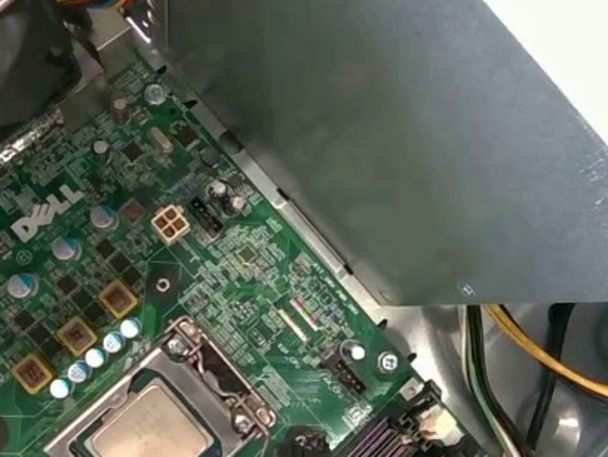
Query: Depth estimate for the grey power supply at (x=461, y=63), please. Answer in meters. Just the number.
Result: 0.101
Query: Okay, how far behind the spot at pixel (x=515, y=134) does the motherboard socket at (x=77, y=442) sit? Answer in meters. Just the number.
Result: 0.090
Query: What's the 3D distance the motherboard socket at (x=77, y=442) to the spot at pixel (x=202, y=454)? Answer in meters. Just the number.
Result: 0.042
